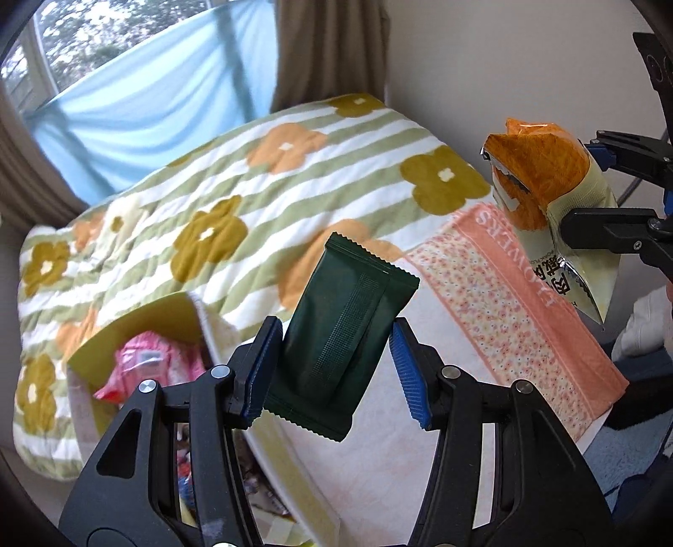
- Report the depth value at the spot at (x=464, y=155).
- 96.9 cm
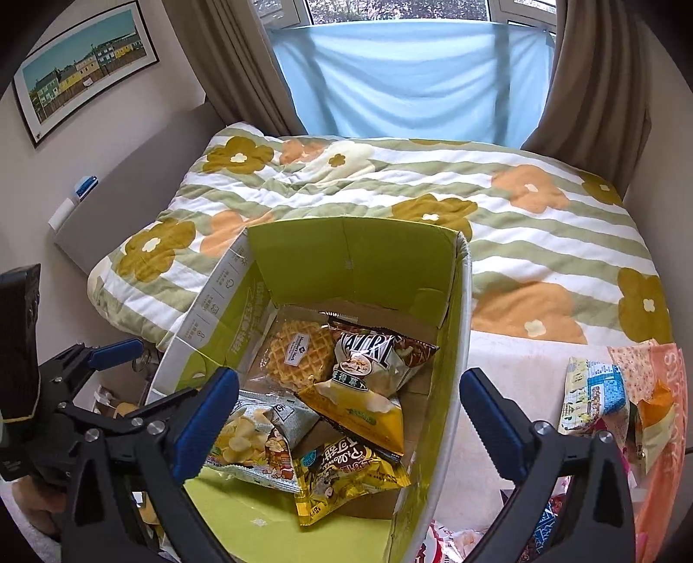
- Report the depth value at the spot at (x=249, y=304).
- 32.6 cm
